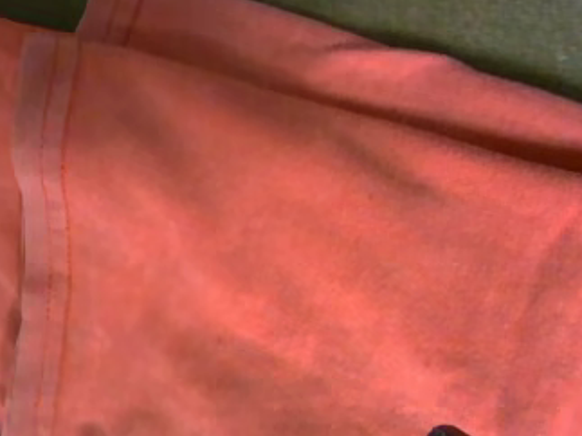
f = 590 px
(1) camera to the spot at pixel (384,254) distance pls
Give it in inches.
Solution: 6.9
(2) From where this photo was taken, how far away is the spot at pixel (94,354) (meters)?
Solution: 0.179
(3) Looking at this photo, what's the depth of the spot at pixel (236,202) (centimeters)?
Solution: 17.7
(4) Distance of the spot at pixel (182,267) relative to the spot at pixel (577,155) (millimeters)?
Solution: 116
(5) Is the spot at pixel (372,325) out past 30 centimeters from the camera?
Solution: No
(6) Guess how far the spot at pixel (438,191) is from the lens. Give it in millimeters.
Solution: 170
